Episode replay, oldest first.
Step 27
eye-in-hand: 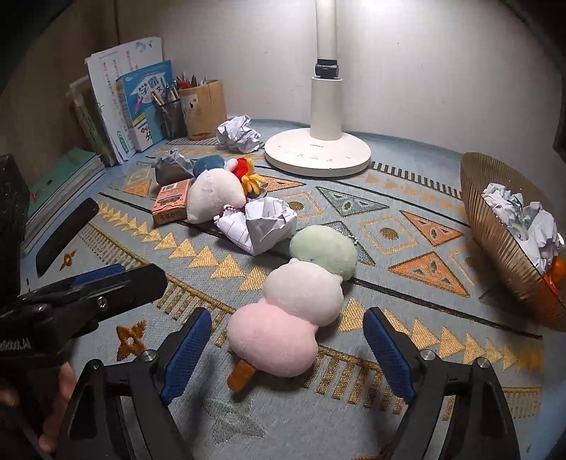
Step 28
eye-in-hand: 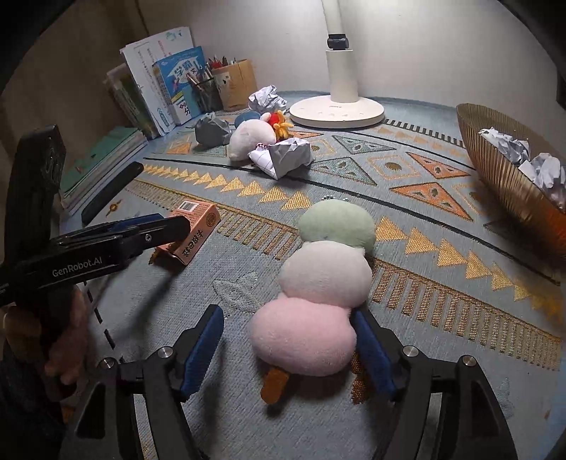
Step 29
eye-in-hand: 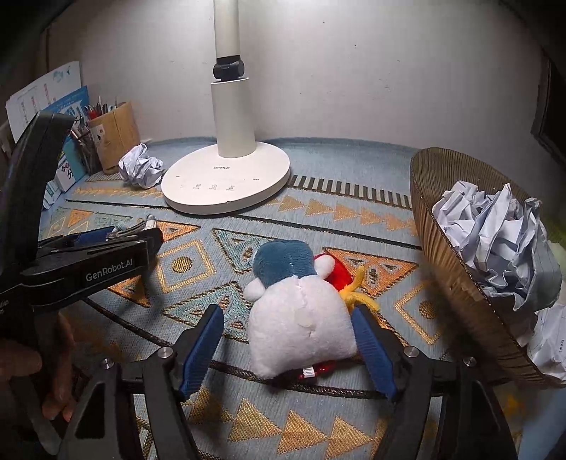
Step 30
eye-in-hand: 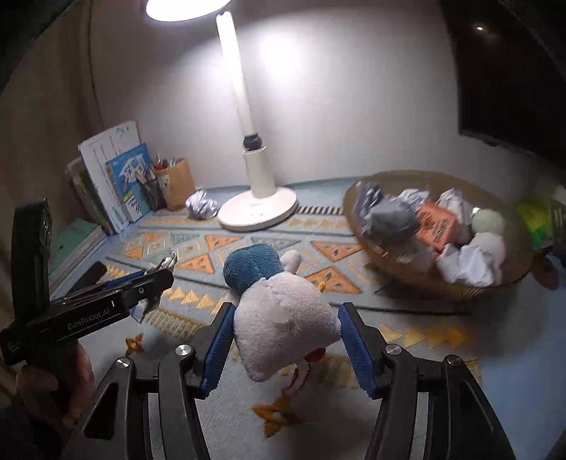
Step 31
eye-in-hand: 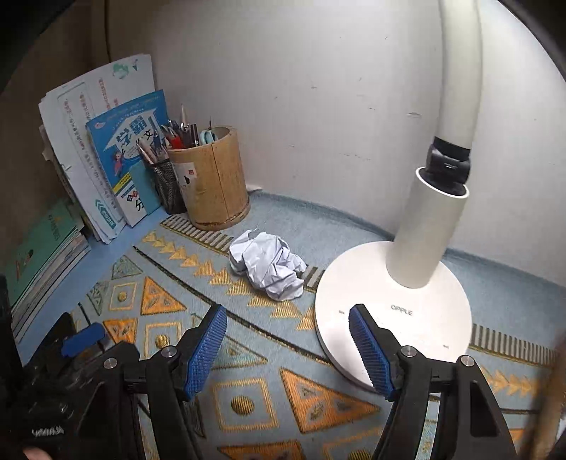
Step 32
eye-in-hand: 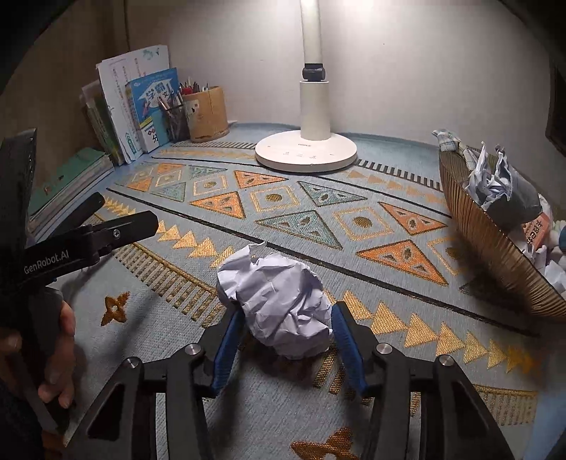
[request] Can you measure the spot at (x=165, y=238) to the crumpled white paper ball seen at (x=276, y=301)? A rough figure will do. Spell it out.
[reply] one hundred sixty-four millimetres
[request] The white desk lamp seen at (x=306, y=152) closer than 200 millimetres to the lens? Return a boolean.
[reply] false
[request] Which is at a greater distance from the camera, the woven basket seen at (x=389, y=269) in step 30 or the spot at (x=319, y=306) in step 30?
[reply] the woven basket seen at (x=389, y=269) in step 30
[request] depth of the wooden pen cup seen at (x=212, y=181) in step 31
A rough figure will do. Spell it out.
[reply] two hundred thirty-six millimetres
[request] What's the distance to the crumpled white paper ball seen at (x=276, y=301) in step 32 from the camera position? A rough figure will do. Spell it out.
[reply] one hundred one millimetres
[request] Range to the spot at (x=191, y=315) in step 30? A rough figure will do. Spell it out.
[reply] two hundred forty-five millimetres
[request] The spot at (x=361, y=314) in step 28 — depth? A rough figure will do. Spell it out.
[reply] one hundred three millimetres
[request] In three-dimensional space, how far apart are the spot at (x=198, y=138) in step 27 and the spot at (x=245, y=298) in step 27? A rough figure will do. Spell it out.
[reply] three hundred eighty-three millimetres
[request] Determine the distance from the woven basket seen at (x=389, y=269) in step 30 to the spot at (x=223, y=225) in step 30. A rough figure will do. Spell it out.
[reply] three hundred ten millimetres
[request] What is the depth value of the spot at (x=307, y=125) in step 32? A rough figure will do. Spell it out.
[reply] three hundred eight millimetres
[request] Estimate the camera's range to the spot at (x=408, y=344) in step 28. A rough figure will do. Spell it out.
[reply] one hundred three millimetres
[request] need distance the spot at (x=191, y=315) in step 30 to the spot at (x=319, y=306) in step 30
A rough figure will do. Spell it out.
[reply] two hundred one millimetres
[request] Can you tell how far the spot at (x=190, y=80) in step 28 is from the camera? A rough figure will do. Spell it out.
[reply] four hundred six millimetres
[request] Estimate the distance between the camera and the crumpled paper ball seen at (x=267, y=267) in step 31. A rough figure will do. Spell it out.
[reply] one hundred seventy-eight millimetres
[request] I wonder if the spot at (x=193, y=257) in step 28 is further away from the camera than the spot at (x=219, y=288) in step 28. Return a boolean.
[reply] true
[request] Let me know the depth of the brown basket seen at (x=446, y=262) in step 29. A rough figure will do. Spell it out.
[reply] ninety-two millimetres
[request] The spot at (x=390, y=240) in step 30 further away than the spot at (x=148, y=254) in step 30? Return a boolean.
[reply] false
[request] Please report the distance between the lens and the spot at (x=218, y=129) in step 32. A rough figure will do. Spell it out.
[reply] four hundred ten millimetres
